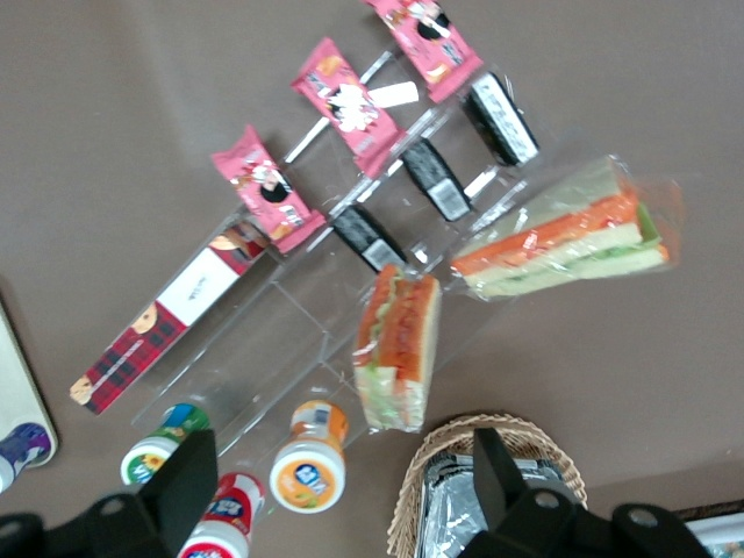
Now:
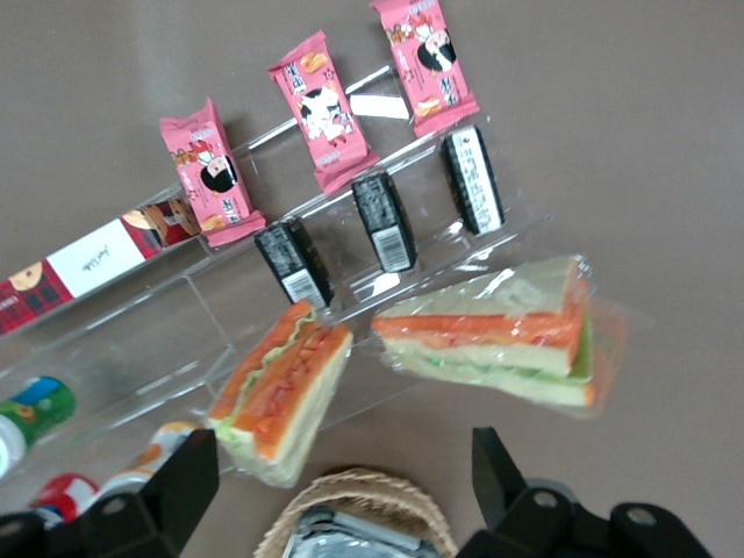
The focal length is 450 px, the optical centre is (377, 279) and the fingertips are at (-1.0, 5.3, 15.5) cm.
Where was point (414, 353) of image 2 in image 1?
[498, 279]
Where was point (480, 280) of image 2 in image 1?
[531, 203]
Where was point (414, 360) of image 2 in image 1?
[499, 285]
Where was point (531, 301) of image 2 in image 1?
[588, 197]
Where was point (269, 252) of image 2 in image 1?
[345, 233]
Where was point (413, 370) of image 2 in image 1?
[500, 294]
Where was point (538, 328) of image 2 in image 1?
[604, 212]
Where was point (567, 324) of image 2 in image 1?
[628, 201]
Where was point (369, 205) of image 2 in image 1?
[419, 167]
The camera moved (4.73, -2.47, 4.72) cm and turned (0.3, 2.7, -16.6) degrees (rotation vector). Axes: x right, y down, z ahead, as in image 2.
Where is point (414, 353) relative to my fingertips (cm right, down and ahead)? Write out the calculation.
In image 1: (498, 279)
Lens distortion: small
Without the rotation = (498, 279) rotated by (-0.3, -2.7, 16.6) degrees = (471, 312)
Disparity in x = 471 - 414 = 57 px
Pixels from centre = 471 - 377 = 94 px
Depth = (focal length × move right - pixels from centre × move ahead) / disparity = (450 × 4.73 - 94 × 4.72) / 57 = (2128.5 - 443.68) / 57 = 1684.82 / 57 = 29.6 cm
Right of the camera = (x - centre x) × depth / focal length = (414 - 377) × 29.6 / 450 = 2.4 cm
Down from the camera = (y - centre y) × depth / focal length = (353 - 279) × 29.6 / 450 = 4.9 cm
Offset = (right, down, depth) - fingertips = (2.4, 4.9, 29.6) - (-1.0, 5.3, 15.5) = (3.4, -0.4, 14.1) cm
Between the fingers? no
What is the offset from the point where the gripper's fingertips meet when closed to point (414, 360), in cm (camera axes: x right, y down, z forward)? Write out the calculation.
In image 1: (499, 285)
Lens distortion: small
Without the rotation = (499, 285) rotated by (-0.3, -2.7, 16.6) degrees = (470, 318)
Disparity in x = 470 - 414 = 56 px
Pixels from centre = 470 - 377 = 93 px
Depth = (focal length × move right - pixels from centre × move ahead) / disparity = (450 × 4.73 - 93 × 4.72) / 56 = (2128.5 - 438.96) / 56 = 1689.54 / 56 = 30.2 cm
Right of the camera = (x - centre x) × depth / focal length = (414 - 377) × 30.2 / 450 = 2.5 cm
Down from the camera = (y - centre y) × depth / focal length = (360 - 279) × 30.2 / 450 = 5.4 cm
Offset = (right, down, depth) - fingertips = (2.5, 5.4, 30.2) - (-1.0, 5.3, 15.5) = (3.5, 0.1, 14.7) cm
Between the fingers? no
